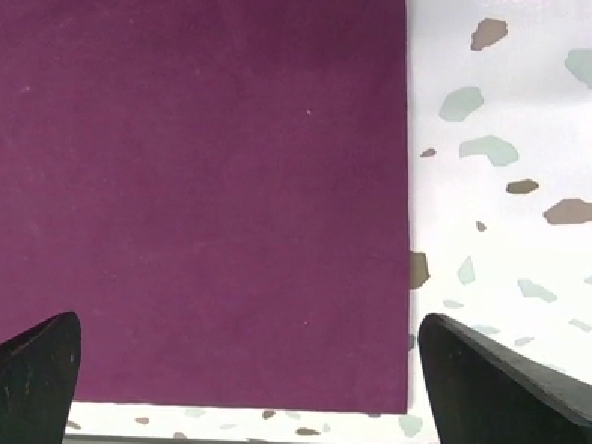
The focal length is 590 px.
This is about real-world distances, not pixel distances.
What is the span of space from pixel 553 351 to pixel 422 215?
0.095 m

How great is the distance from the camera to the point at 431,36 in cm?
18.4

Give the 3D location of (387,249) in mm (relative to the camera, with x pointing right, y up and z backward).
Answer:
(35, -11, -234)

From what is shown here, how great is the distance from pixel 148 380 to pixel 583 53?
24.4 cm

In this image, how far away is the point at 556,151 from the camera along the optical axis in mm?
203

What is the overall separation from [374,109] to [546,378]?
118mm

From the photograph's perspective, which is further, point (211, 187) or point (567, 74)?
point (211, 187)

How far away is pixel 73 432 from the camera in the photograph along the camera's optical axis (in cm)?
35.5

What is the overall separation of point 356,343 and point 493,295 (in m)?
0.064

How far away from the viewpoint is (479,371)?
11.2 cm

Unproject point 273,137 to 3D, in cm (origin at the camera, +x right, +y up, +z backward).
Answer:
(-0.8, 2.9, -20.9)

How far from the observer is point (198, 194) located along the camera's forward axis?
22.7 cm

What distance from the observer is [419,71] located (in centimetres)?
19.0

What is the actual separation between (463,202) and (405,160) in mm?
28

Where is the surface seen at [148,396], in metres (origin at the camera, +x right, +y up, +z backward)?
(-0.081, -0.096, -0.316)

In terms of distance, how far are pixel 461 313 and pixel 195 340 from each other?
4.85 inches

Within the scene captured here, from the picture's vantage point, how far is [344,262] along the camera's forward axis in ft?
0.791

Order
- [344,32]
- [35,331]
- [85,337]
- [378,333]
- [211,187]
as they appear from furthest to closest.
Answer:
[85,337], [378,333], [211,187], [344,32], [35,331]

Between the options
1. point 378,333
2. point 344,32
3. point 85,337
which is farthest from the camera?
point 85,337

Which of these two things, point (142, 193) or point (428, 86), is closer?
point (428, 86)

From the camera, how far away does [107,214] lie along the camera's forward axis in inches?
9.38

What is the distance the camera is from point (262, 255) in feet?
0.796

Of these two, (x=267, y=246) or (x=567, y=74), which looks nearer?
(x=567, y=74)
